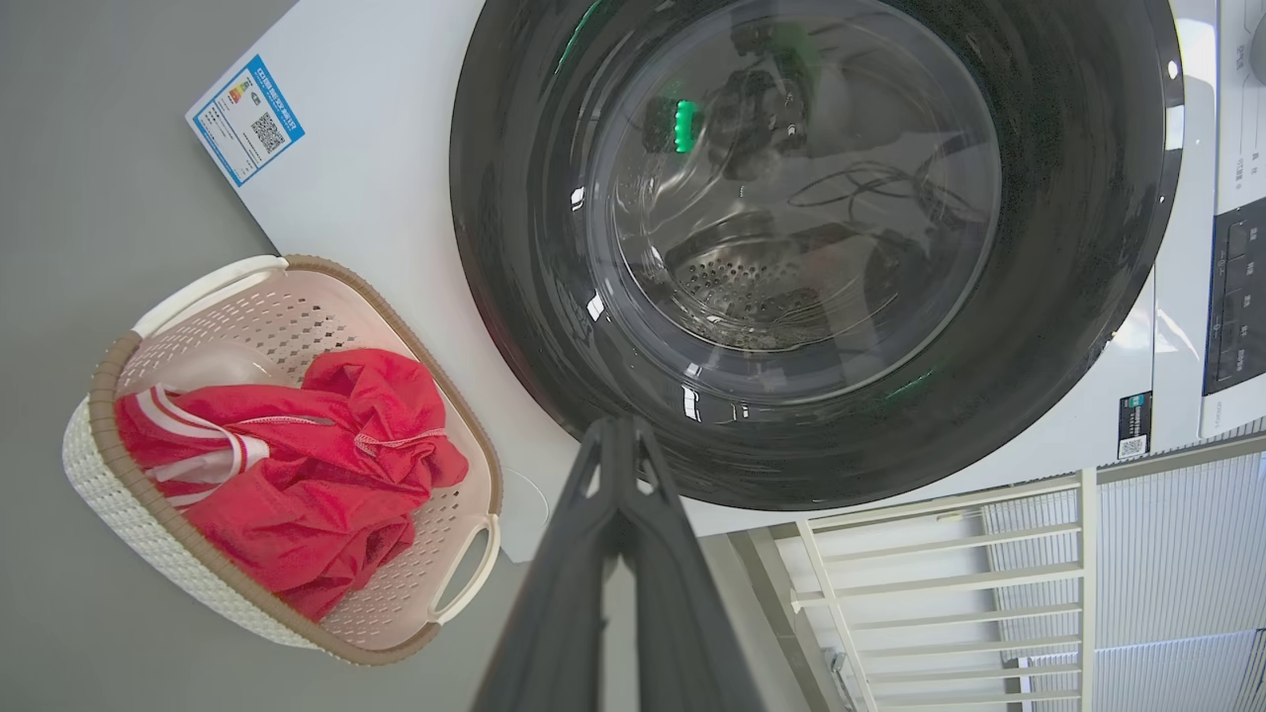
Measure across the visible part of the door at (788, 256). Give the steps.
Physical size: about 44.4 cm
Edges: (461, 256), (1154, 256)
Apparent size = 1154 - 461 = 693 px
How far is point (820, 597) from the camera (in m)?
1.381
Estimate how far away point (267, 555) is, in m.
0.289
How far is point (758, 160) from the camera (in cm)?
34.6
